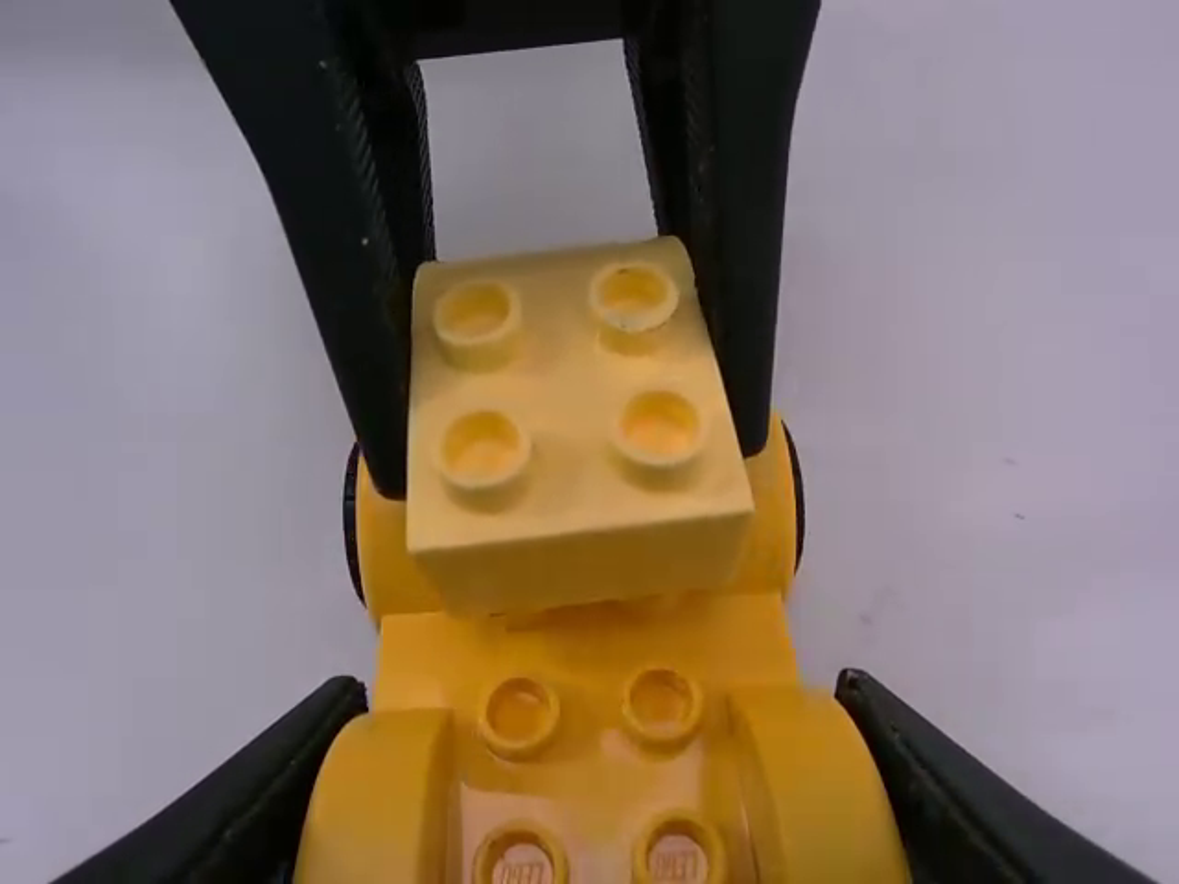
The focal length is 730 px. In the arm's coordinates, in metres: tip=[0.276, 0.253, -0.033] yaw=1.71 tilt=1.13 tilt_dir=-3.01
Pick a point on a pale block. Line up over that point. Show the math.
Pale block: at (573, 415)
Going straight down, the gripper lands at: (597, 715)
Gap right in the picture ~ -0.003 m
Gap up in the picture ~ 0.017 m
Picture right, in the arm's axes = (cos(yaw), sin(yaw)) = (cos(1.71), sin(1.71)) = (-0.139, 0.990)
Picture up, in the arm's axes = (-sin(yaw), cos(yaw)) = (-0.990, -0.139)
Move = gap right * picture right + gap up * picture up = -0.003 * (-0.139, 0.990) + 0.017 * (-0.990, -0.139) = (-0.016, -0.005) m
Target = tip + move = (0.276, 0.253) + (-0.016, -0.005) = (0.260, 0.248) m
Distance to move = sqrt((-0.016)**2 + (-0.005)**2) = 0.017 m
Lined up to begin with (within 0.02 m)? 0.017 < 0.02, so yes
